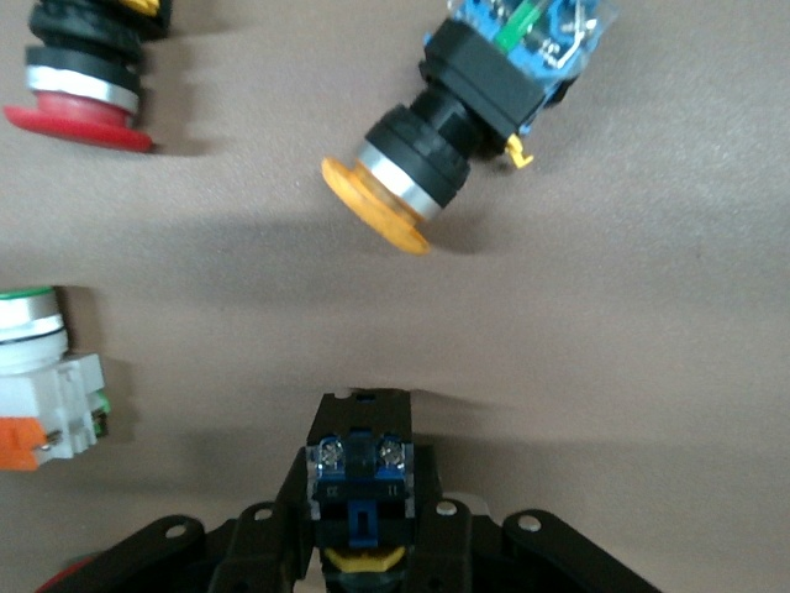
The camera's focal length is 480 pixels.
The span of the yellow cap seen at (358, 188) along its longest direction is 4 centimeters.
